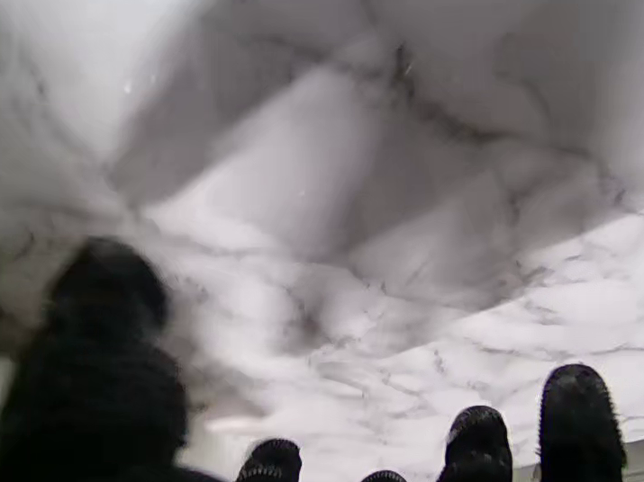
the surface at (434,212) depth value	146 mm
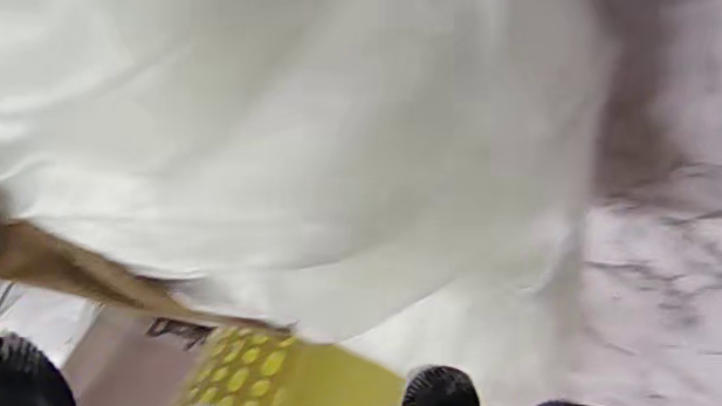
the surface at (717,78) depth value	215 mm
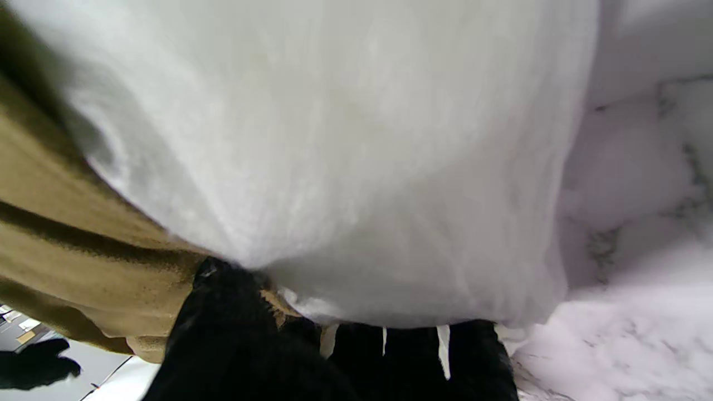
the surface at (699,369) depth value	119 mm
